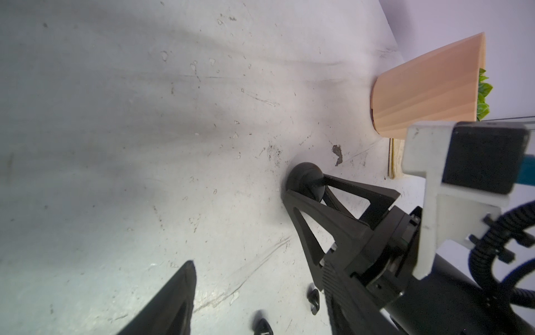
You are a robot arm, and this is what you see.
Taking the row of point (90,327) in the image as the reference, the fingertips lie above it.
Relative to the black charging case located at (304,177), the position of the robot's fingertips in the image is lower.
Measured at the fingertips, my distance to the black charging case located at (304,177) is 11.1 centimeters.
